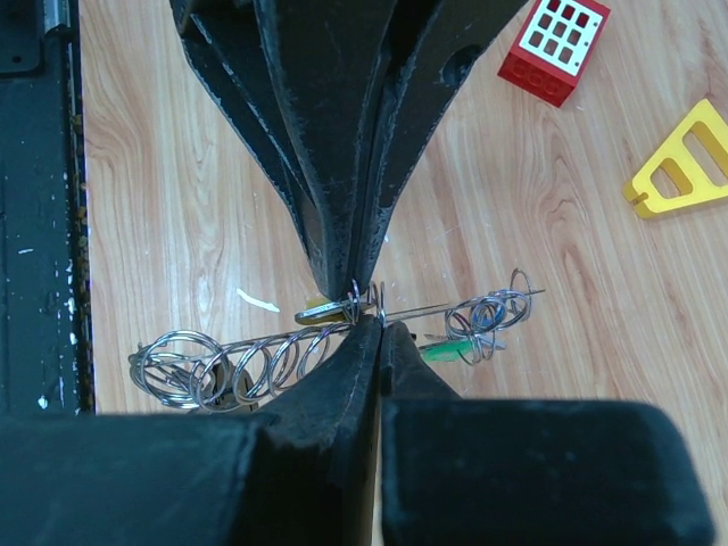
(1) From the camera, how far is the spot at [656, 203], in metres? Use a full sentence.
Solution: The depth of the spot at [656, 203] is 0.388 metres.
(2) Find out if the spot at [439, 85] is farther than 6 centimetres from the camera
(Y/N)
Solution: Y
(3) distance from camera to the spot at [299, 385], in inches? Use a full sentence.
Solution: Relative to the camera, the spot at [299, 385] sits at a depth of 3.7 inches.
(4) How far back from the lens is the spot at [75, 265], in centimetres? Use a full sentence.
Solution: Measured from the camera, the spot at [75, 265] is 35.6 centimetres away.
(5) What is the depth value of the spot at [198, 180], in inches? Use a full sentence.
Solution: The spot at [198, 180] is at a depth of 14.9 inches.
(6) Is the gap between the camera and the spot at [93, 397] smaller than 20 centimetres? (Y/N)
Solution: N
